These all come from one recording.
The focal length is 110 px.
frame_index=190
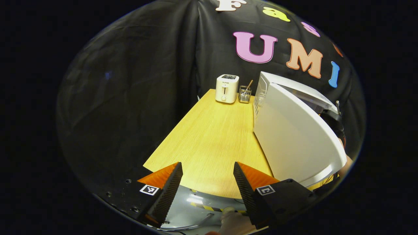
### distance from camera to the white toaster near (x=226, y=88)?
54.8 cm.

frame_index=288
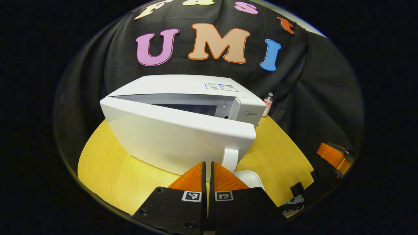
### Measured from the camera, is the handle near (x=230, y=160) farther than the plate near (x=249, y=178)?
No.

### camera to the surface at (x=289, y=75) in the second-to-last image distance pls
51.1 cm.

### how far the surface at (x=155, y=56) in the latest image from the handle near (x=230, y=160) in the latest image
68.3 cm.

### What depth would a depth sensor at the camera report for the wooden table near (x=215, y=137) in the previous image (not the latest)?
39.1 cm.

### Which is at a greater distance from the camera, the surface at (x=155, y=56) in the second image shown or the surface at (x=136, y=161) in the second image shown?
The surface at (x=155, y=56) in the second image shown.

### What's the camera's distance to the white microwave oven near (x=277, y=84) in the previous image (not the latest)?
25.9 cm.

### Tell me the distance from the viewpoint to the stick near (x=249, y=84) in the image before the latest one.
63.9 cm.

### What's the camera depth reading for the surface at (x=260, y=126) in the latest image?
51.6 cm.

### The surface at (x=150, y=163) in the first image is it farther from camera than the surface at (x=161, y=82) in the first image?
No.

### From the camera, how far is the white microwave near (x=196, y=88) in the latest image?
22.3 cm.

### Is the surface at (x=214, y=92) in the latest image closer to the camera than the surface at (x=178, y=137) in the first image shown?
Yes.

